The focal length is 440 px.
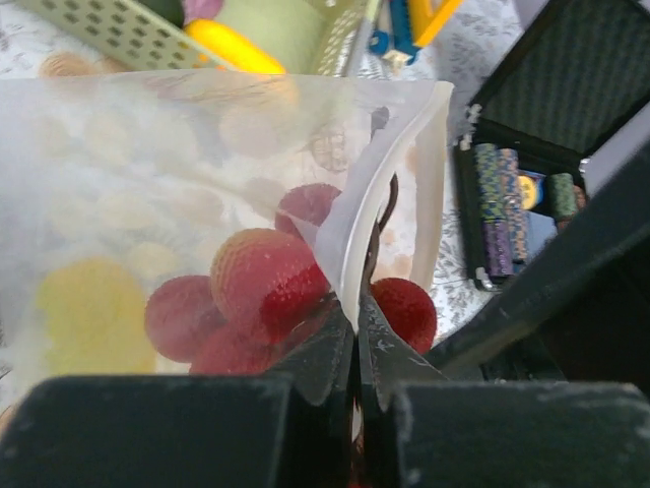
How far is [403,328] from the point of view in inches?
5.31

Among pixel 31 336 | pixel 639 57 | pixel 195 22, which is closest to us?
pixel 31 336

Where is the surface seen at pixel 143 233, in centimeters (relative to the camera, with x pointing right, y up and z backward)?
(-13.1, 0.8, -32.9)

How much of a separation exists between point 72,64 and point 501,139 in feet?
1.621

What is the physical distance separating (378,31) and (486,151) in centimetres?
20.3

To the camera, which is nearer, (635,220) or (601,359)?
(635,220)

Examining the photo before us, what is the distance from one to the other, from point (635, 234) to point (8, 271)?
1.175 ft

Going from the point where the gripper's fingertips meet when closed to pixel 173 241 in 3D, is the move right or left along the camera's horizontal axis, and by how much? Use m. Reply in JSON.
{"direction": "left", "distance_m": 0.120}

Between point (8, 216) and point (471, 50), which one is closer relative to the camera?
point (8, 216)

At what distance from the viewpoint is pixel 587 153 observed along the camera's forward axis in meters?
0.694

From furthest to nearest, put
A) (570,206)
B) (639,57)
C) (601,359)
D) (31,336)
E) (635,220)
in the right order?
(570,206)
(639,57)
(31,336)
(601,359)
(635,220)

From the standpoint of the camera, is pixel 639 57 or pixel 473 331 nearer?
pixel 473 331

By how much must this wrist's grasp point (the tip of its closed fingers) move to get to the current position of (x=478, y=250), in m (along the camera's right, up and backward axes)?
(0.184, 0.012, -0.389)

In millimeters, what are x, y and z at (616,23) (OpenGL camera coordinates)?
(354, 267, -498)

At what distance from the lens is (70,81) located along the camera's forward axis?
1.149ft

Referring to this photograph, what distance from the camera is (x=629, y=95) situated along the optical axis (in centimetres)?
61.0

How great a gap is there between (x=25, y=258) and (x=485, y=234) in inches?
18.33

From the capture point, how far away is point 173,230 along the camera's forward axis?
0.327 m

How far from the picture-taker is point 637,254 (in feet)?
0.414

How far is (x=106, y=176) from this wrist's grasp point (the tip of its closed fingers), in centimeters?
26.1

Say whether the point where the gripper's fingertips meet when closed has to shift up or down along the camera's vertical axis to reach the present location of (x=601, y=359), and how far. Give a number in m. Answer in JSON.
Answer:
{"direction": "down", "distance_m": 0.019}

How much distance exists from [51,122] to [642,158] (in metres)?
0.371

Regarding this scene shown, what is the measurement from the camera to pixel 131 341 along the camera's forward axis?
0.318 m

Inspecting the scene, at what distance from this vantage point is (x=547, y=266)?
0.131 meters

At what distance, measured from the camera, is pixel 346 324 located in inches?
4.42

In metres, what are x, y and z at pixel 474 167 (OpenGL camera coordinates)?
(0.196, 0.100, -0.555)

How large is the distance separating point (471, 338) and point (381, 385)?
2.85 inches
